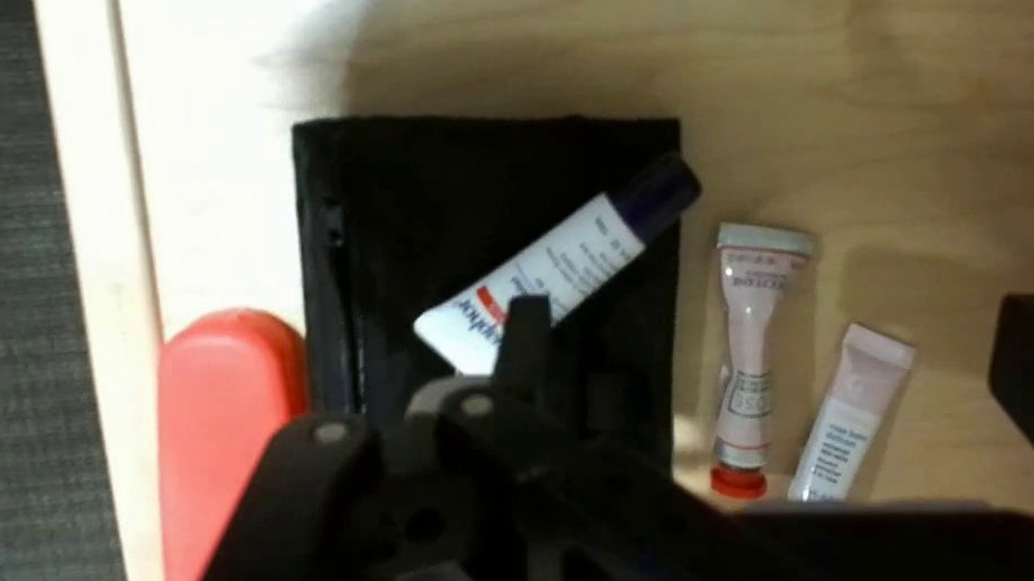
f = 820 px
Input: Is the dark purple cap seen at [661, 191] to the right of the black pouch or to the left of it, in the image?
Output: right
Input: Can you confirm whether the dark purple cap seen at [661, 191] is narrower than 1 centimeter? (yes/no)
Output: No
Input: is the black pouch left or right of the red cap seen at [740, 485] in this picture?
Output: left
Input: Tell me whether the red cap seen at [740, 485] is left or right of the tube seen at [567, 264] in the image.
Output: right
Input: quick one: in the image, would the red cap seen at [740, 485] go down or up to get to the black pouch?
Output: up
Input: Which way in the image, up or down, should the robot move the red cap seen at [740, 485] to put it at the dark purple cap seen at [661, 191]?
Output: up
